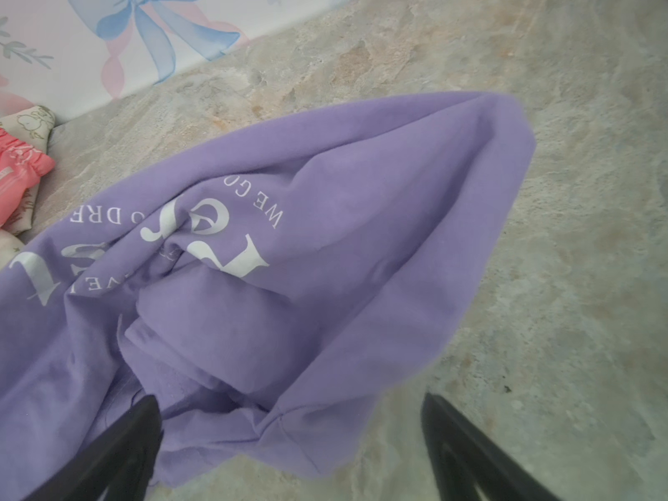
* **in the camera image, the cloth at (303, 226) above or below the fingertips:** above
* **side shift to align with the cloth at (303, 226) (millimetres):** right by 7
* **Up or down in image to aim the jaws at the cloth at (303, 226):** up
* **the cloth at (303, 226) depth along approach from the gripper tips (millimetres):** 73
